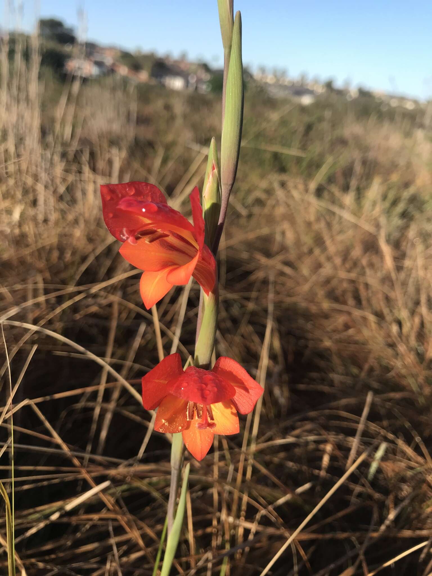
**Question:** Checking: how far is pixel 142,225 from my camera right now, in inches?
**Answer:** 7.9 inches

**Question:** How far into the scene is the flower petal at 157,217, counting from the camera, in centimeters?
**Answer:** 18.6 centimeters

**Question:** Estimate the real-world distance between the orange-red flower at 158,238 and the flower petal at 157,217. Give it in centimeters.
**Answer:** 1.9 centimeters

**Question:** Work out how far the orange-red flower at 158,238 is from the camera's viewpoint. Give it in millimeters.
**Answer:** 204 millimeters

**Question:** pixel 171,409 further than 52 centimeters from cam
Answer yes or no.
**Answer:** No

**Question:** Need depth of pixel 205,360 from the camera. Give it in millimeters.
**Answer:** 218 millimeters

